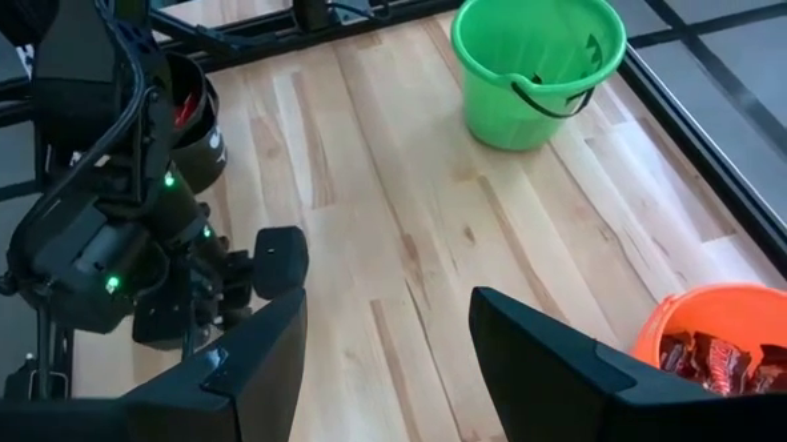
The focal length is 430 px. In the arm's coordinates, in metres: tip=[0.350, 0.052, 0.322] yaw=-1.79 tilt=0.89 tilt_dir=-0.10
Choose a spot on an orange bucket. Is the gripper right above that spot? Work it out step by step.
Orange bucket: pixel (731, 312)
Spot straight below the gripper: (422, 435)
Gap right in the picture ≈ 0.247 m
Gap up in the picture ≈ 0.079 m
Picture right, in the arm's axes = (cos(yaw), sin(yaw)) = (cos(-1.79), sin(-1.79)) = (-0.217, -0.976)
Picture up, in the arm's axes = (-sin(yaw), cos(yaw)) = (0.976, -0.217)
Move = gap right · picture right + gap up · picture up = 0.247 · (-0.217, -0.976) + 0.079 · (0.976, -0.217) = (0.024, -0.258) m
New position = tip + move = (0.350, 0.052) + (0.024, -0.258) = (0.374, -0.206) m
Distance to move = √(0.024² + (-0.258)²) = 0.259 m
Lined up (within 0.02 m)? 0.259 ≥ 0.02, so no
